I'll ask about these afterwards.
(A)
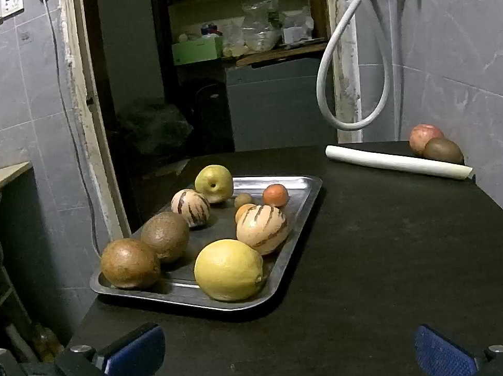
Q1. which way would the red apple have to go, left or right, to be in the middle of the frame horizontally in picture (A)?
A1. left

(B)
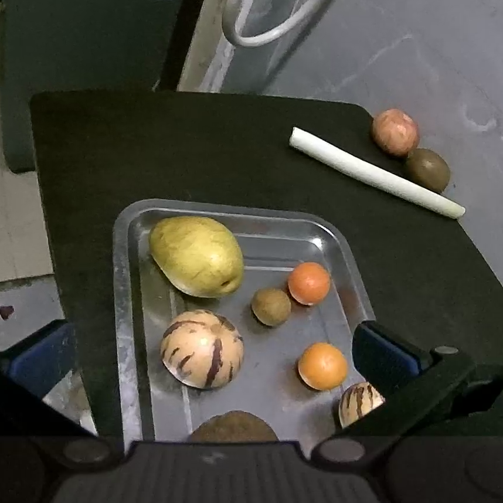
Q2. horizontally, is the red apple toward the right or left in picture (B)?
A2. right

